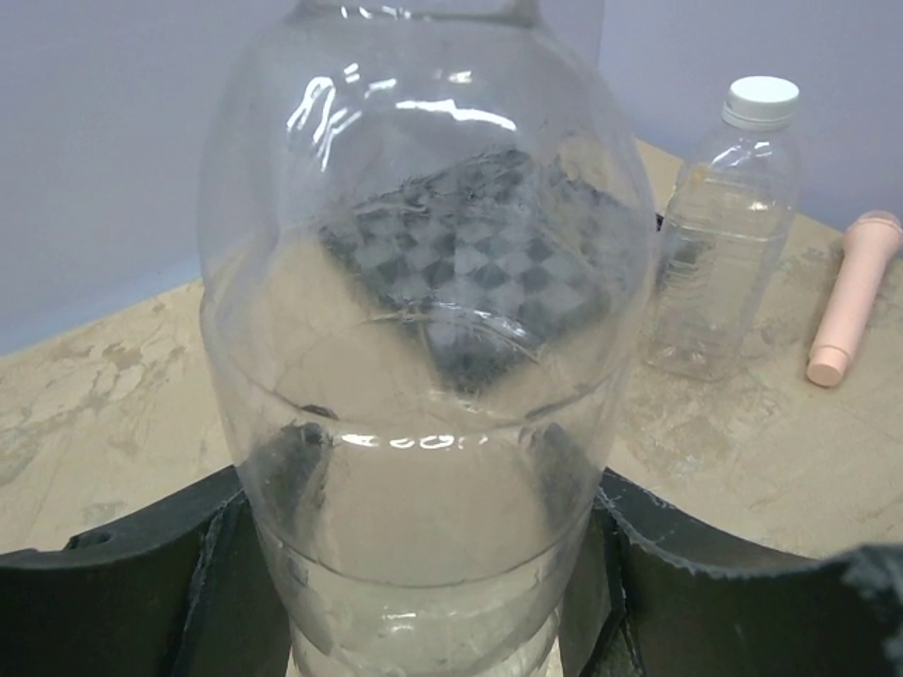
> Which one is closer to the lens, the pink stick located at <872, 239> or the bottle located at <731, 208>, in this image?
bottle
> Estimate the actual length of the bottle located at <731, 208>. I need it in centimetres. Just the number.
23.2
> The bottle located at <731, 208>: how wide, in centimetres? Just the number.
8.1
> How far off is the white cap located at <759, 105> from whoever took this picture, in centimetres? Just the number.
31.9
